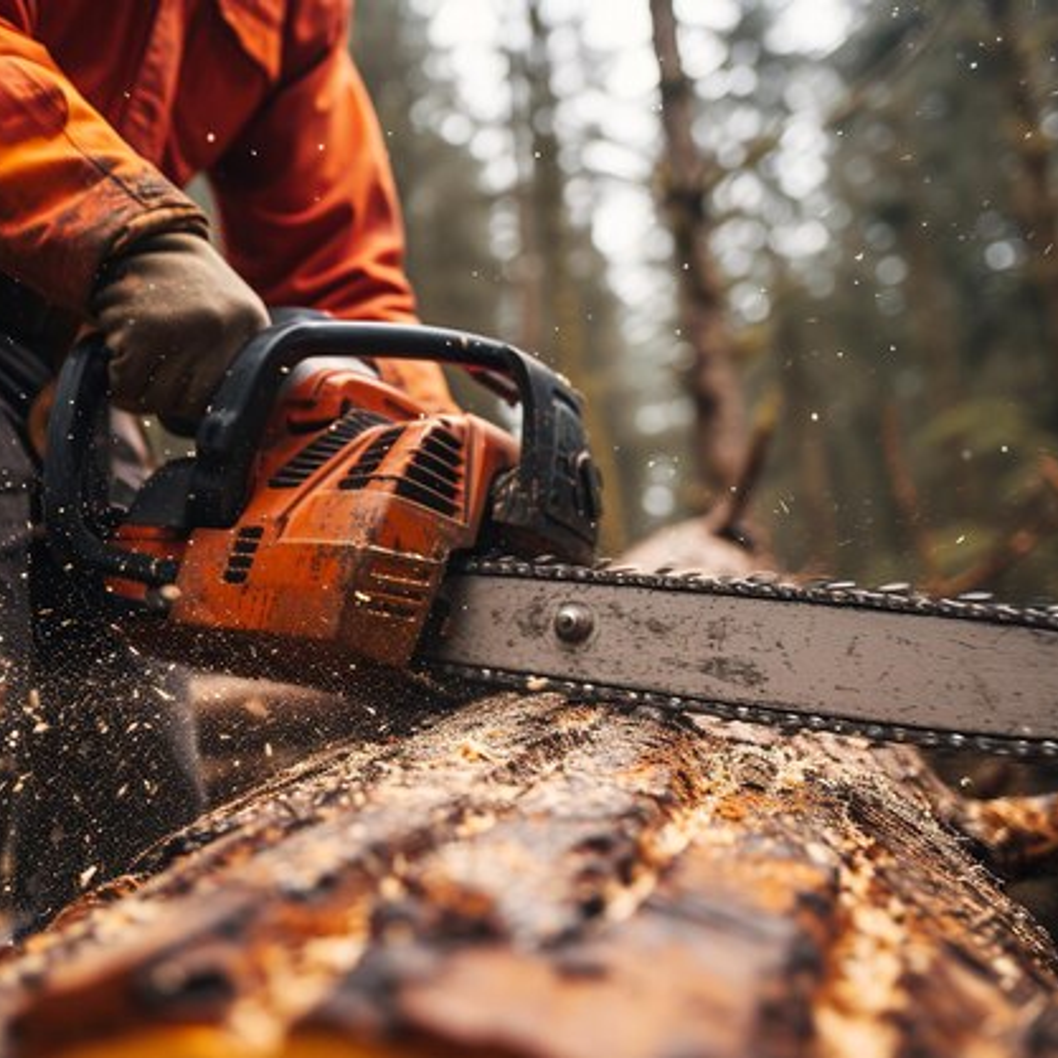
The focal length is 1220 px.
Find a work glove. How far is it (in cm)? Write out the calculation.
Position in the image: (173, 326)
Endpoints: (166, 424), (181, 232)
Size in the image = sqrt((181 - 166)^2 + (424 - 232)^2) = 193 px
True size ≈ 12.2 cm
Distance from the camera = focal length * true size / size in the image = 1220 * 12.2 / 193 = 77.1 cm
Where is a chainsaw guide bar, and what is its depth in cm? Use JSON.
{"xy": [815, 658], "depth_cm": 71.0}
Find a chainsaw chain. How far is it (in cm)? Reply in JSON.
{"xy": [874, 602], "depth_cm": 69.1}
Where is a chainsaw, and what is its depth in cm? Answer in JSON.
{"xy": [521, 582], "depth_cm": 76.4}
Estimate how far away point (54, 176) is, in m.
0.762
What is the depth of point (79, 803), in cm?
93.3
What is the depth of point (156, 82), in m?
0.910
